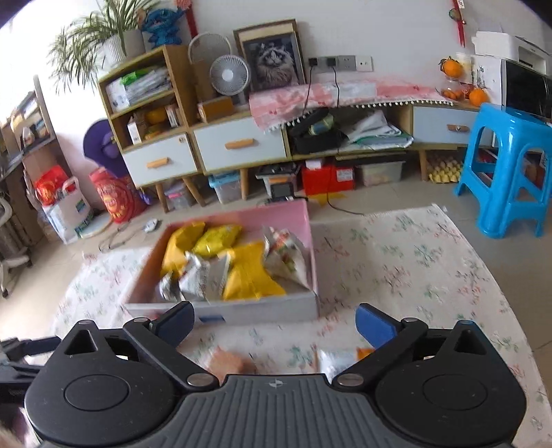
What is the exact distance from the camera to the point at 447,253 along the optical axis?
0.320 metres

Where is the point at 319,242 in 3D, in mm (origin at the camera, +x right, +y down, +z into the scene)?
(64, -2, 392)

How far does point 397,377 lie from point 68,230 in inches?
74.20

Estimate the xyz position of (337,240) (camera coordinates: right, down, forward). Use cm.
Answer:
(9.2, -0.4, 38.6)

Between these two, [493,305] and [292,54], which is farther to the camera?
[292,54]

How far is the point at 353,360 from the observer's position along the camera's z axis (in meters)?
0.226

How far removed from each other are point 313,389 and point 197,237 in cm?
38.6

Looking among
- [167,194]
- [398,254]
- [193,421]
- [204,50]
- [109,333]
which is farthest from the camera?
[167,194]

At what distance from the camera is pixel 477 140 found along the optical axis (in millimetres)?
750

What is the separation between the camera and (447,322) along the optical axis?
240 millimetres

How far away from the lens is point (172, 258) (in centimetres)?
36.2

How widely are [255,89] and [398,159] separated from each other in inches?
28.89

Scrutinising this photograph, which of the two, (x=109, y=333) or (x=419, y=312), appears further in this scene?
(x=419, y=312)

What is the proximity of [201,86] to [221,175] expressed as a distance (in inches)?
17.41

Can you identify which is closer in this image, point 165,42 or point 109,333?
point 109,333

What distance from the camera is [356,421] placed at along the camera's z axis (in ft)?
0.135

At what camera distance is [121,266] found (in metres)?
0.442

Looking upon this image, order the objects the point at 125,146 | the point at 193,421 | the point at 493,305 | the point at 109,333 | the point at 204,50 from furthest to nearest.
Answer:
the point at 125,146
the point at 204,50
the point at 493,305
the point at 109,333
the point at 193,421

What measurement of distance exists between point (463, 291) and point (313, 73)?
1127 millimetres

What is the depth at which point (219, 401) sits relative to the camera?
0.048 meters

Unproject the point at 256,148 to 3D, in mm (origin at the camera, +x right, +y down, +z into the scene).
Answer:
(-87, -392, 1001)

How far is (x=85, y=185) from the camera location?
4.549 feet

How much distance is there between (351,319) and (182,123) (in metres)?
1.151
